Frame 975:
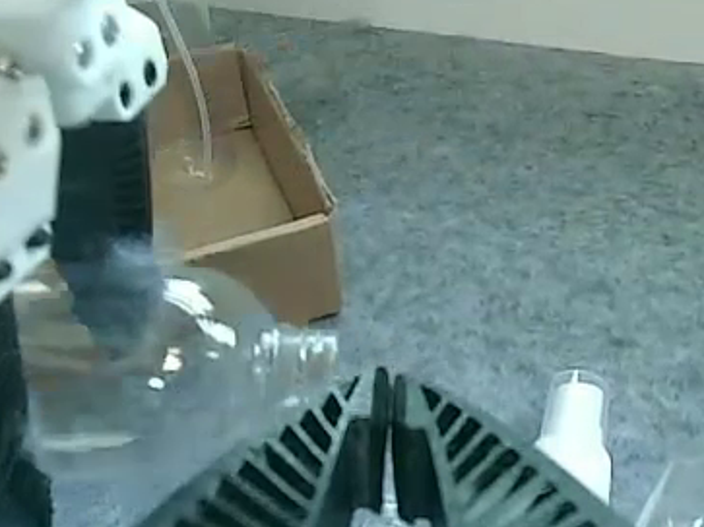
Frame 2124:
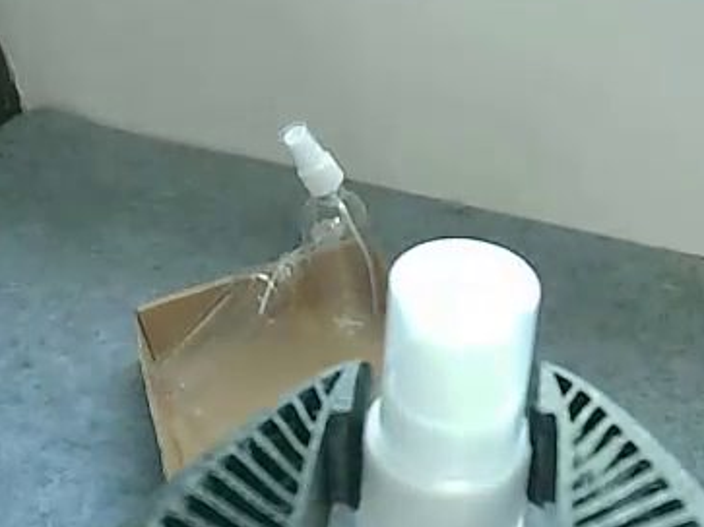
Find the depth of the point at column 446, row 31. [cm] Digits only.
57.9

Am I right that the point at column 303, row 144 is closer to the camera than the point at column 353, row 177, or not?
Yes

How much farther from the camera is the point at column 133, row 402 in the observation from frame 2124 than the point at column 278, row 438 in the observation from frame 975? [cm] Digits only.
44.1

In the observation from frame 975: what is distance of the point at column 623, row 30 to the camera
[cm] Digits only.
42.9

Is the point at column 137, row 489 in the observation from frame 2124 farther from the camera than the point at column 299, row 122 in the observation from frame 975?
Yes

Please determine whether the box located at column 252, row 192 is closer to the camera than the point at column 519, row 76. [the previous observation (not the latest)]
Yes

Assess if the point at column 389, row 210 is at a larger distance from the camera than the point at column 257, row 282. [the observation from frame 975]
Yes

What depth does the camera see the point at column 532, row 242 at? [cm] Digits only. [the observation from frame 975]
32.3

